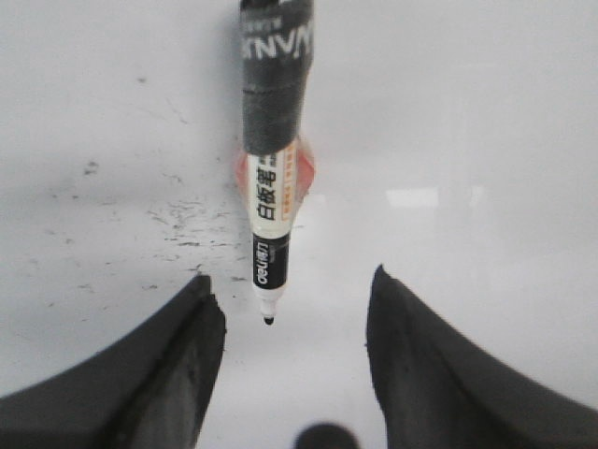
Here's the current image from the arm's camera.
depth of pixel 170,234
No need to be exact. Tell me briefly.
The camera is 8 in from pixel 170,234.
In terms of distance from the camera, by what margin does pixel 224,138 exceed pixel 174,17? No need to be exact. Tell me briefly.
Close to 1 in.
When you look at this picture and think about how far things are from the camera, which would you say is nearer, pixel 33,42 or pixel 14,143? Tell me briefly.
The nearer one is pixel 33,42.
For the log: distance between pixel 68,66 and pixel 224,138? No need to be exact. Tell me briefly.
They're about 2 in apart.
